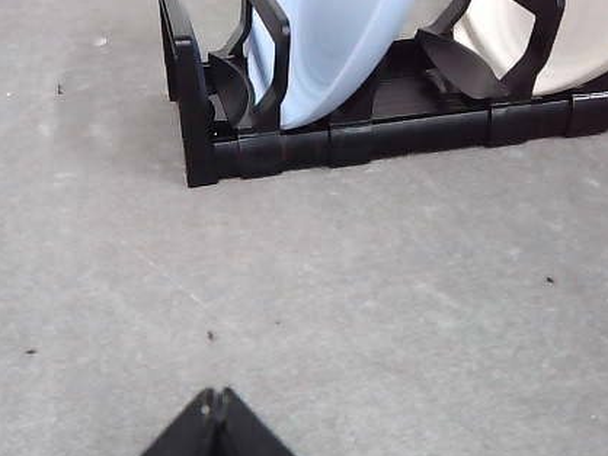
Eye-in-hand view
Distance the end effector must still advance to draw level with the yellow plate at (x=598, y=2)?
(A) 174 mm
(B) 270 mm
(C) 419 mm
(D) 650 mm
B
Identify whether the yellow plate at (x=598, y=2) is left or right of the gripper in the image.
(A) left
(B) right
B
